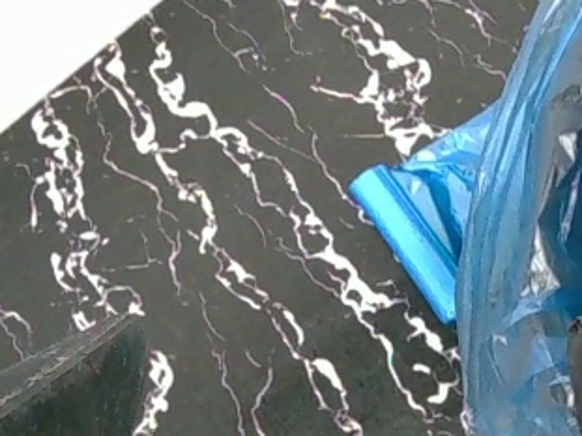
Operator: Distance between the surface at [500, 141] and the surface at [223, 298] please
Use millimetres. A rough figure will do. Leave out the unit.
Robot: 339
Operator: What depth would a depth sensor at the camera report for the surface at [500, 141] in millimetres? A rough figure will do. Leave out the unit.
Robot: 231
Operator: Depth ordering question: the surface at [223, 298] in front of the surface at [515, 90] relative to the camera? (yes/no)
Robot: no
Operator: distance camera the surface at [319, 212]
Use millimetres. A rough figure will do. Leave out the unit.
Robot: 533
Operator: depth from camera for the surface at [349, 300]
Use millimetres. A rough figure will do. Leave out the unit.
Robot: 507
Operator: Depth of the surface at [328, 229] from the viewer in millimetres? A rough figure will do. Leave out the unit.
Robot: 527
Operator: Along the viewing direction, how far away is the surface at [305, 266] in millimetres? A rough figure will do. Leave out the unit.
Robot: 524
